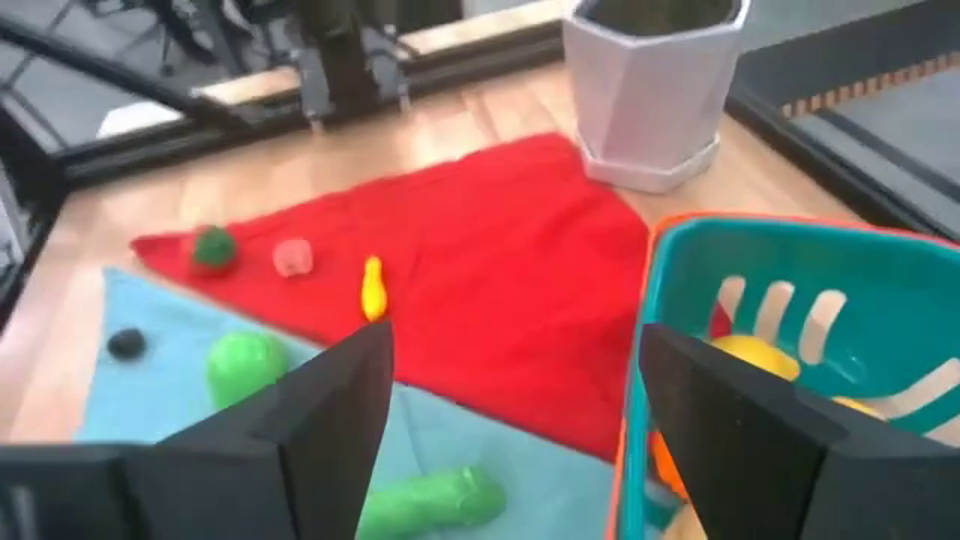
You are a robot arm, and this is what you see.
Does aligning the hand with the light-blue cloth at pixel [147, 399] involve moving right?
No

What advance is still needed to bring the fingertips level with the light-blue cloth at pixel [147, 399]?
About 201mm, forward only.

